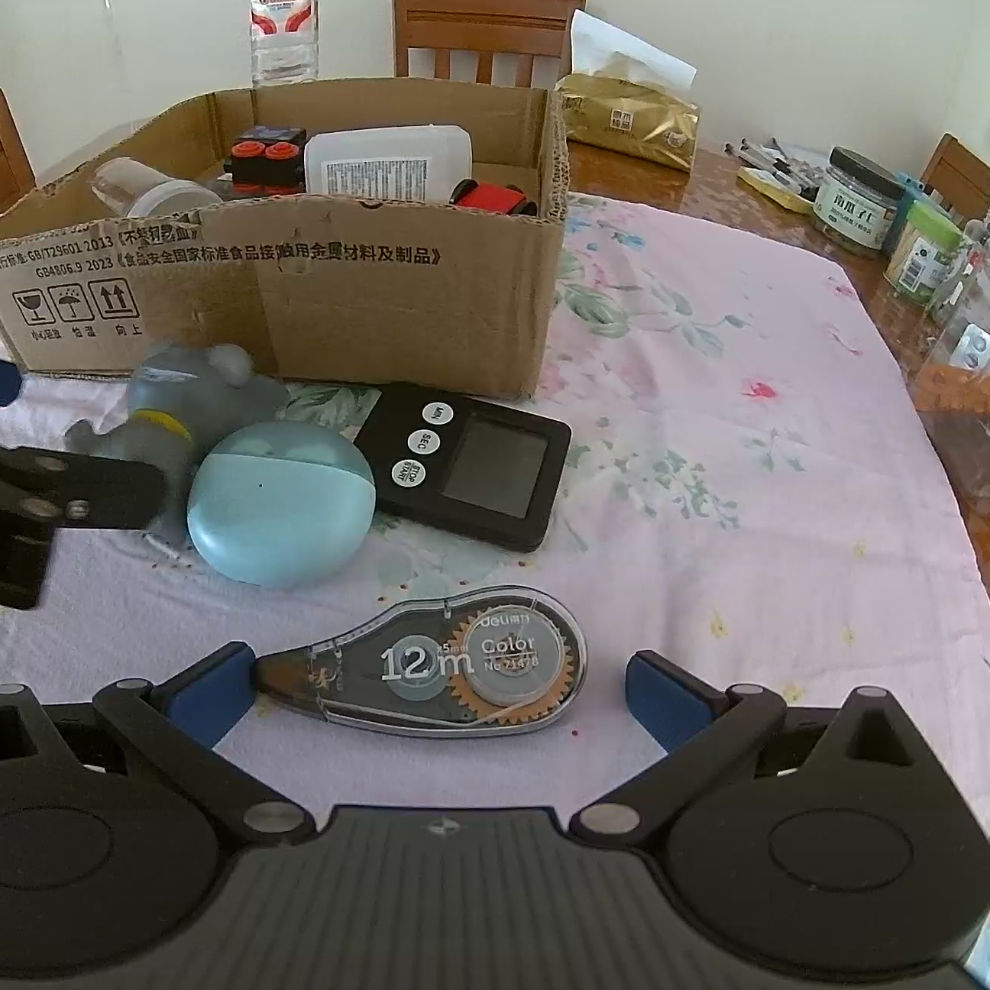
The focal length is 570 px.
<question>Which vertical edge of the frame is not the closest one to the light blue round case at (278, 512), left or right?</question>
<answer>Right</answer>
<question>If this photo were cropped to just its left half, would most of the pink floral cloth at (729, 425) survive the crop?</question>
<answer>No</answer>
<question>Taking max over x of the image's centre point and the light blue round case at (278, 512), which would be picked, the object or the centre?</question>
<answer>The centre</answer>
